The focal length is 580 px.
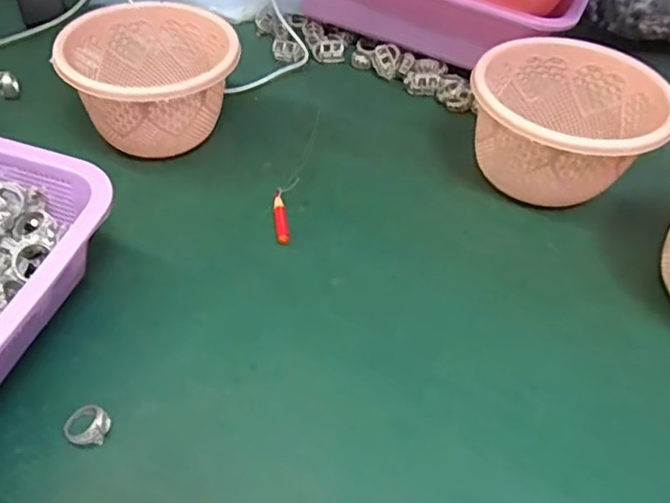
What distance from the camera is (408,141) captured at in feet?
1.881

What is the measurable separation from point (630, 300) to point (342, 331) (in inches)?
8.11

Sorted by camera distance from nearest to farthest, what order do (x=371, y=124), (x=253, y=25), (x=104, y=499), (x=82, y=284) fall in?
(x=104, y=499) → (x=82, y=284) → (x=371, y=124) → (x=253, y=25)

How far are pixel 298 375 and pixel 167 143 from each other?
9.49 inches

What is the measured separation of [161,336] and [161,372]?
2.9 centimetres

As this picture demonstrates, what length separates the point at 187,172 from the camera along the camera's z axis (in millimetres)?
512

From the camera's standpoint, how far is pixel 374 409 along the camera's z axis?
36.7 cm

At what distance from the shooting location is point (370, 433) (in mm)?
355

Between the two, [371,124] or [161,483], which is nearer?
[161,483]

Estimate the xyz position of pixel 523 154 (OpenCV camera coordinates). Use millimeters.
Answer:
(142, -74, 466)

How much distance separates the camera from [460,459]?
0.349m

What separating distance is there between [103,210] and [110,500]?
171 millimetres

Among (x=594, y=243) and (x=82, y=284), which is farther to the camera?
(x=594, y=243)

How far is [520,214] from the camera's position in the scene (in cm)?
50.4

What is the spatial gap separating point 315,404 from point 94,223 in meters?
0.177

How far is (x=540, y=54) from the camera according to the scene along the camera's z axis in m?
0.537

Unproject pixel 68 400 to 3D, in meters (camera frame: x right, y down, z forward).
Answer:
(-0.162, 0.091, 0.336)

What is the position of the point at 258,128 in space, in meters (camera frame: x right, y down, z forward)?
(-0.075, -0.119, 0.561)

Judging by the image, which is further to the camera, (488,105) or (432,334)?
(488,105)

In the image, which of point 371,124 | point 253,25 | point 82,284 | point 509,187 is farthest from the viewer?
point 253,25

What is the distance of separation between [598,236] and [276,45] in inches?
14.83

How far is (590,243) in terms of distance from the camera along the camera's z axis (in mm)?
477

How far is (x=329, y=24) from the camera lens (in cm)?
68.1
